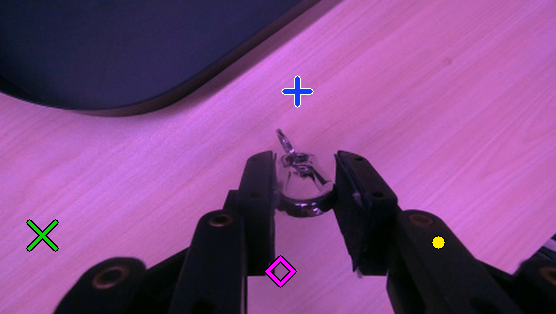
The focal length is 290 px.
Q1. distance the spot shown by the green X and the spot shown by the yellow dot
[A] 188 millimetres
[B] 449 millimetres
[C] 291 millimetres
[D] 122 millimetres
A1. [A]

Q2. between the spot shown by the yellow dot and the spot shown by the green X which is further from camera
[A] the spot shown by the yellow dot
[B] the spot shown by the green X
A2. [B]

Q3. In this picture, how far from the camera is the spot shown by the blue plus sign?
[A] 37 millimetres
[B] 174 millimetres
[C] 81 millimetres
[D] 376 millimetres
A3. [B]

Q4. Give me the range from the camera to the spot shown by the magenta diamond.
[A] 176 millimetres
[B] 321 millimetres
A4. [A]

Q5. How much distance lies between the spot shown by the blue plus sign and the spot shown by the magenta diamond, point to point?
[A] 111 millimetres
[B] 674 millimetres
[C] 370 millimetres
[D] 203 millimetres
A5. [A]

